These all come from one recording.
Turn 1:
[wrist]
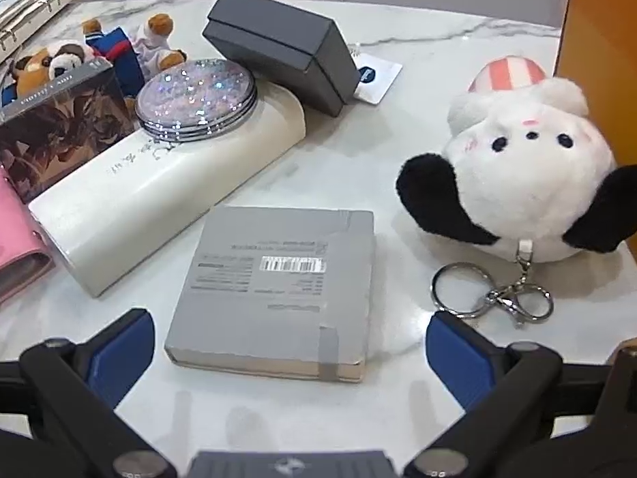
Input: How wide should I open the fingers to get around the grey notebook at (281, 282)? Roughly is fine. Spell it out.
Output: eight centimetres
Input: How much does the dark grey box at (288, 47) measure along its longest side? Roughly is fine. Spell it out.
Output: ten centimetres
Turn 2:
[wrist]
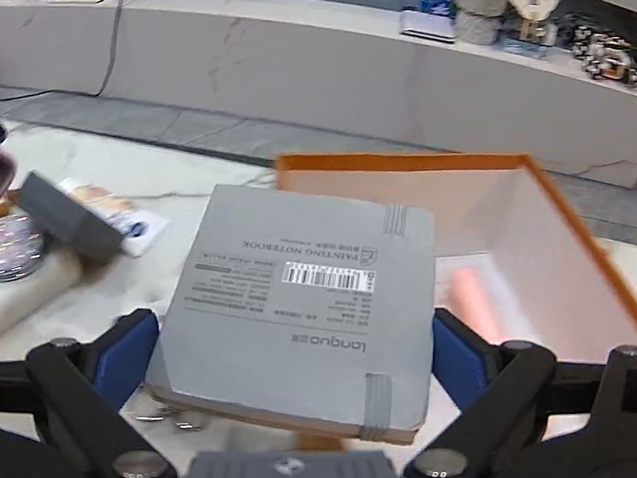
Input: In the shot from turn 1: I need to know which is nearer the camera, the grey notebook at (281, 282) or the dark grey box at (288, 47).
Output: the grey notebook
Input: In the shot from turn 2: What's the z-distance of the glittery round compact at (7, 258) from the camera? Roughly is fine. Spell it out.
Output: thirty-six centimetres
